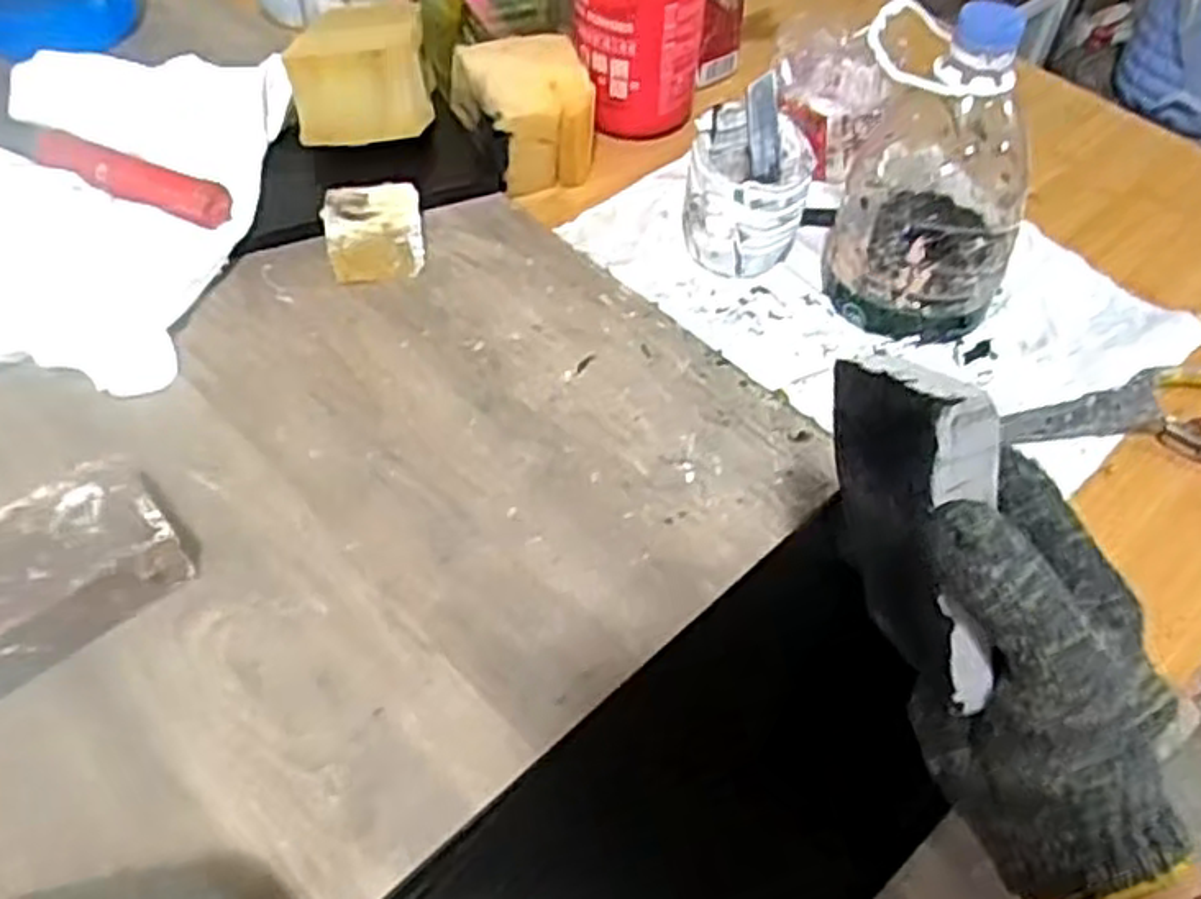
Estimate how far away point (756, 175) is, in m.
0.577
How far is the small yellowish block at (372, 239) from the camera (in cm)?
57.8
